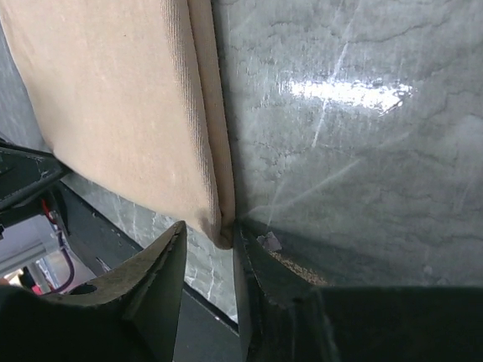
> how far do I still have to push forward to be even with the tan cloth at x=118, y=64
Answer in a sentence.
The forward offset of the tan cloth at x=118, y=64 from the gripper's fingertips along the gripper's axis is 6.2 centimeters.
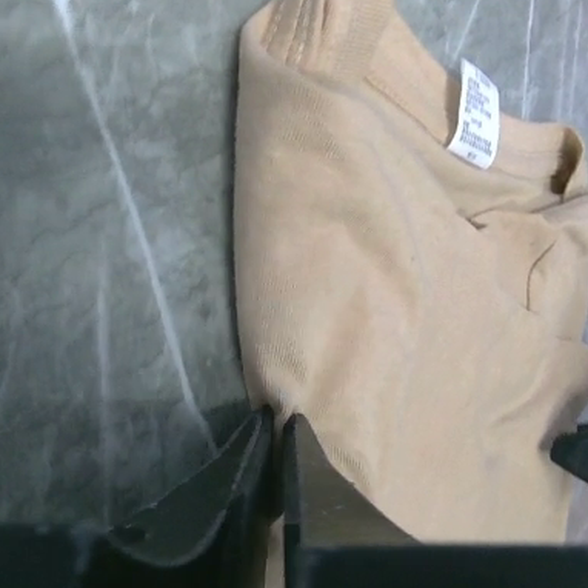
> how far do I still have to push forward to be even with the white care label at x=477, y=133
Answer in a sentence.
The forward offset of the white care label at x=477, y=133 from the gripper's fingertips along the gripper's axis is 11.4 centimeters.
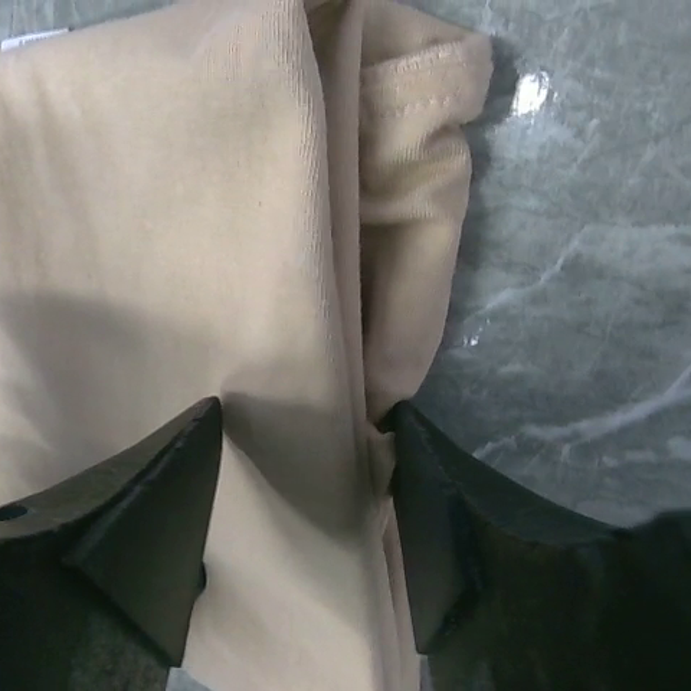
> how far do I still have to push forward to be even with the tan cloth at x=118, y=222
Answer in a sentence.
The forward offset of the tan cloth at x=118, y=222 from the gripper's fingertips along the gripper's axis is 4.0 centimeters.
